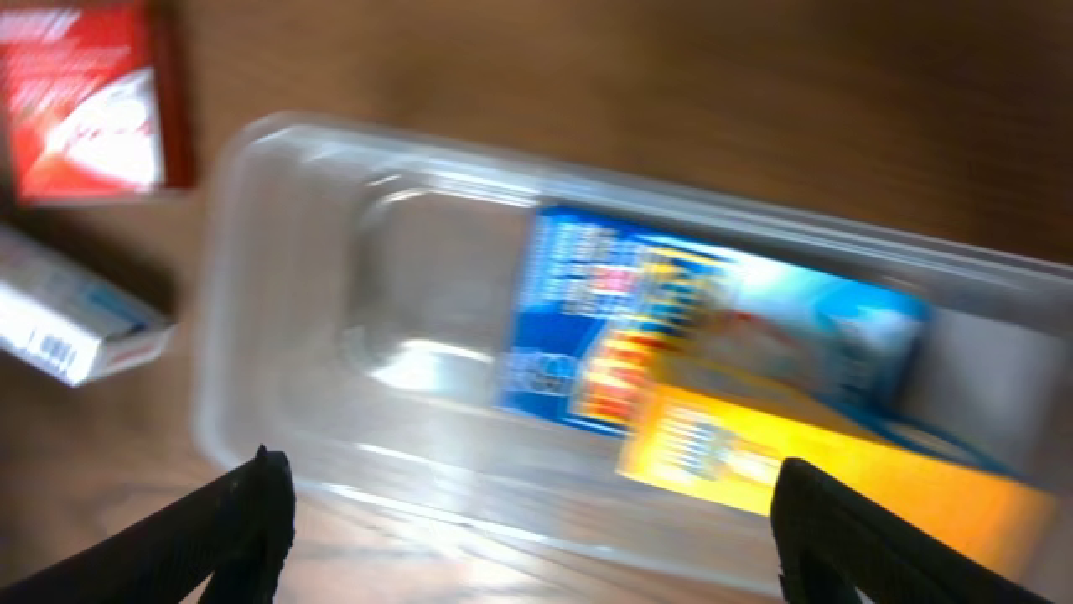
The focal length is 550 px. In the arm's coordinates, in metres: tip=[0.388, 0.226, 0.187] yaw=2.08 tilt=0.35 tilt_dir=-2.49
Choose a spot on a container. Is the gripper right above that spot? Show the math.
Container: at (371, 220)
Spot straight below the gripper: (552, 339)
Offset right in the image ≈ -0.097 m
Offset up in the image ≈ 0.060 m
Image right, in the arm's axes = (cos(yaw), sin(yaw)) = (cos(2.08), sin(2.08)) = (-0.487, 0.873)
Image up, in the arm's axes = (-sin(yaw), cos(yaw)) = (-0.873, -0.487)
Move = offset right × image right + offset up × image up = -0.097 × (-0.487, 0.873) + 0.060 × (-0.873, -0.487) = (-0.005, -0.114) m
New position = tip + move = (0.388, 0.226) + (-0.005, -0.114) = (0.383, 0.112) m
Length of the move = √((-0.005)² + (-0.114)²) = 0.114 m
Lined up (within 0.02 m)? 0.114 ≥ 0.02, so no
